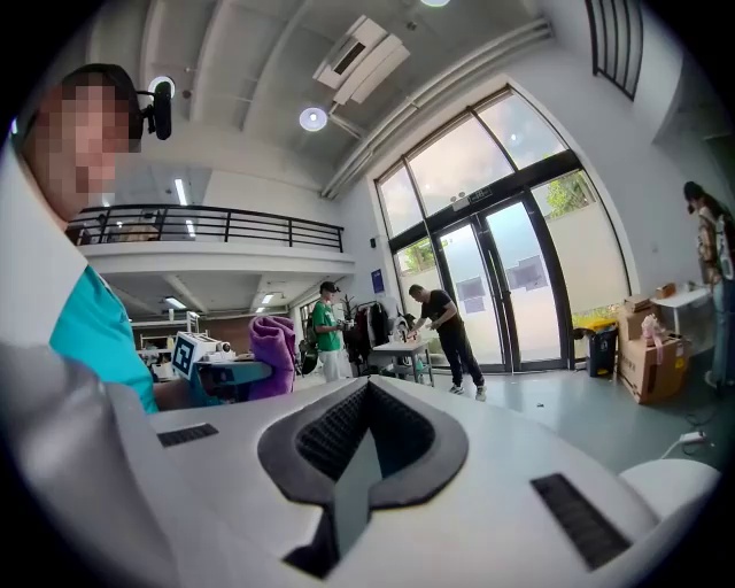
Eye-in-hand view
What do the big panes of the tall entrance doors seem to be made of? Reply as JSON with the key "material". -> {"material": "glass"}
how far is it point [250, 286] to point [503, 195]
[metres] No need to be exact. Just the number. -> 5.4
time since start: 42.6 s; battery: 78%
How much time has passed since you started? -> 42.6 s
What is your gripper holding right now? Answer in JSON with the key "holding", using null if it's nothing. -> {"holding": null}
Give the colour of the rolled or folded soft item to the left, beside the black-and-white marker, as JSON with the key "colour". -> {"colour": "purple"}
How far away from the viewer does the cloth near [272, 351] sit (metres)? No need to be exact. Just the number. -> 0.2
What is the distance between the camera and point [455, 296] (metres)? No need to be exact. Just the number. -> 2.5
